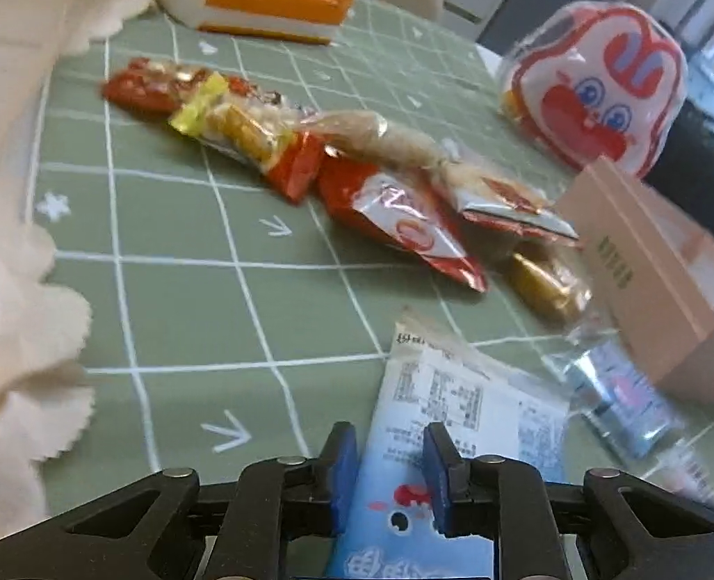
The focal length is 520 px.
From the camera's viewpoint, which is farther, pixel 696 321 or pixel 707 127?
pixel 707 127

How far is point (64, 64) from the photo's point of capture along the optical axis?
0.249 meters

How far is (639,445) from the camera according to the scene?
0.231m

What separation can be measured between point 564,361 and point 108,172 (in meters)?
0.250

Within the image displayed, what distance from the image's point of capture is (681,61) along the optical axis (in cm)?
48.4

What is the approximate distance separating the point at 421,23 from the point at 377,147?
44.8 centimetres

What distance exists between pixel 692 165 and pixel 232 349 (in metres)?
2.299

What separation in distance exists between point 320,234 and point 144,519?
187 millimetres

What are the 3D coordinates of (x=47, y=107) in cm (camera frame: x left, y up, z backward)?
(15.5, 9.2, -21.5)

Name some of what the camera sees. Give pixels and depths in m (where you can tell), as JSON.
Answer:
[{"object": "red packet", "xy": [414, 222], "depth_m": 0.255}, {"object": "green checked counter", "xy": [177, 243], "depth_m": 0.199}, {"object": "blue-and-white snack packet", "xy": [455, 410]}, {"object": "open pink box", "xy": [685, 285], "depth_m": 0.296}, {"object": "rabbit-faced bag", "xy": [594, 97], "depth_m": 0.509}]

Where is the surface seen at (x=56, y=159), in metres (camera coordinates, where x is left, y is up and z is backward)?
(0.131, 0.058, -0.195)

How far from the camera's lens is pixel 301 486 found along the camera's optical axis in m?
0.096

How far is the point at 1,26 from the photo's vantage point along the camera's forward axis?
247 mm

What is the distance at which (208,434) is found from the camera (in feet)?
0.490

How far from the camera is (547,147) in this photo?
55.5cm

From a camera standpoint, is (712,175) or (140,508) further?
(712,175)

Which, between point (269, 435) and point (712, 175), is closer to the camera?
point (269, 435)

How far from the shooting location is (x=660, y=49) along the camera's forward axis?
18.73 inches
